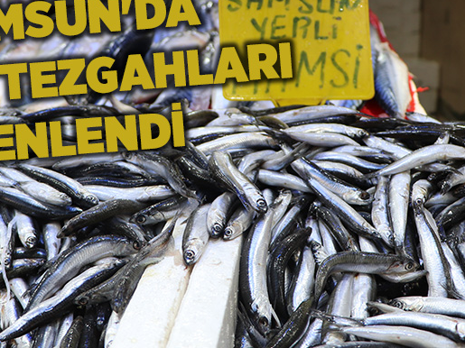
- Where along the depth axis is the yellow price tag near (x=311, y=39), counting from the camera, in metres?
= 0.733
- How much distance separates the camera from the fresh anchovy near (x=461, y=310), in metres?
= 0.496
